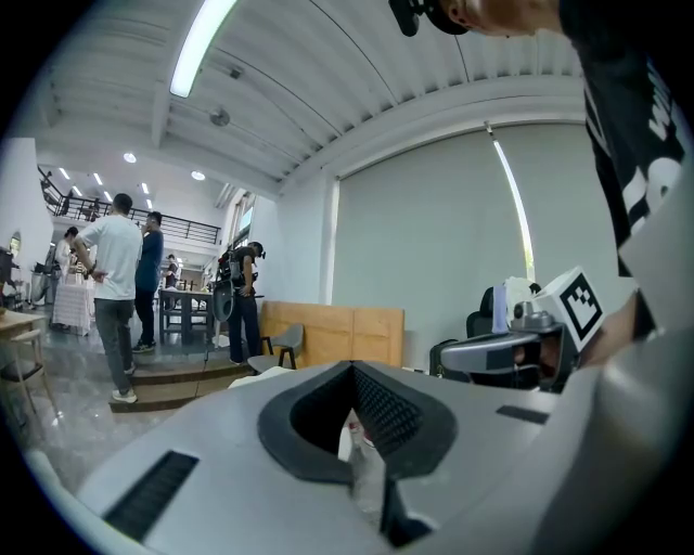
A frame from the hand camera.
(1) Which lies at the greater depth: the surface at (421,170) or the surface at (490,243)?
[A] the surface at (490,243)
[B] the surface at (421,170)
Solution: [B] the surface at (421,170)
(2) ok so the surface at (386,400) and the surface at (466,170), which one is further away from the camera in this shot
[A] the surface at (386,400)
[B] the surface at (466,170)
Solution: [B] the surface at (466,170)
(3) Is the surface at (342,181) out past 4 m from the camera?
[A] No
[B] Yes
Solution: [A] No
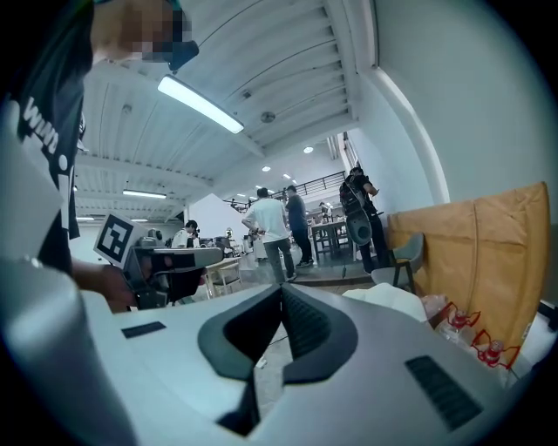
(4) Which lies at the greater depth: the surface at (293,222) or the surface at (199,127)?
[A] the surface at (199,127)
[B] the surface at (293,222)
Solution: [B] the surface at (293,222)
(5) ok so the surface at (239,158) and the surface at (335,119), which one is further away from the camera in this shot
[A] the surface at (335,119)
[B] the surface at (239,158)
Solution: [B] the surface at (239,158)
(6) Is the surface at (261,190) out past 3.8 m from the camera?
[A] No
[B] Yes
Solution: [A] No
